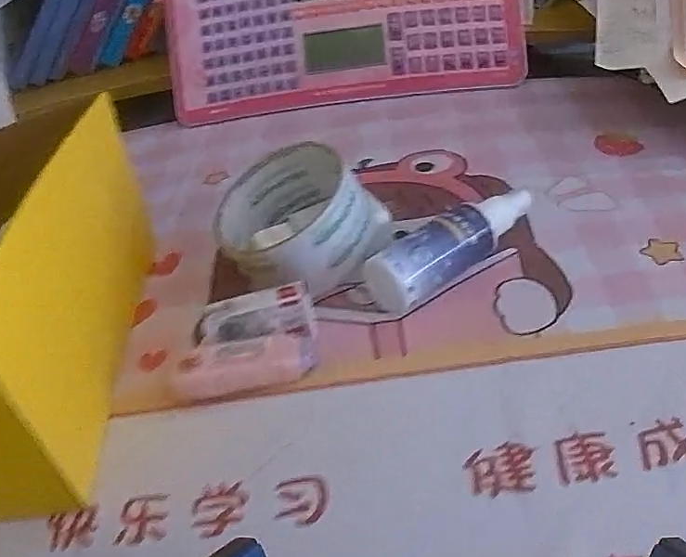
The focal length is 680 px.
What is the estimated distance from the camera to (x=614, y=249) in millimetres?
391

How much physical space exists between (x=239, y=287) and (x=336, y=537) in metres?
0.188

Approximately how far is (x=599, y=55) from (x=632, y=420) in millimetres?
312

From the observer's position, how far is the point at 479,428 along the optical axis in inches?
11.90

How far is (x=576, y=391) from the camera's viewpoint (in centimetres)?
31.0

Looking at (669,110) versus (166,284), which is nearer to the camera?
(166,284)

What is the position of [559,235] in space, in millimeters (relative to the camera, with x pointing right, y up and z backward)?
(130, 28, -408)

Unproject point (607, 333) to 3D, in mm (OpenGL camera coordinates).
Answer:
(134, -26, -336)

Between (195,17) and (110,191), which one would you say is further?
(195,17)

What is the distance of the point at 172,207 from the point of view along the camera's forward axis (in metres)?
0.516

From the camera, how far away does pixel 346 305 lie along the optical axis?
0.387 m

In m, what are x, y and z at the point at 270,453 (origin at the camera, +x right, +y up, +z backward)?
(-0.034, -0.079, -0.312)

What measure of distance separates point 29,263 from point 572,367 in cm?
26.0

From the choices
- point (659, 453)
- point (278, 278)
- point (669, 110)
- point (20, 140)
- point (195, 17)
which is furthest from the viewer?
point (195, 17)

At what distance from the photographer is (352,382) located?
1.114ft

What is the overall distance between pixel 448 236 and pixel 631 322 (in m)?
0.108

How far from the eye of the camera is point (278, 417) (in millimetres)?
329

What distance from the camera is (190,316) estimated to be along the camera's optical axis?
0.404 metres

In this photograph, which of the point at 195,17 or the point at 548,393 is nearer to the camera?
the point at 548,393

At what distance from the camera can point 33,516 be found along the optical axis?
0.303 metres

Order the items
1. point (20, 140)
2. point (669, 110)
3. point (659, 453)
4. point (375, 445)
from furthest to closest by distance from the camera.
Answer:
1. point (669, 110)
2. point (20, 140)
3. point (375, 445)
4. point (659, 453)

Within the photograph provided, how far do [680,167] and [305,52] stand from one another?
334mm

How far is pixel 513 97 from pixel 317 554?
443mm
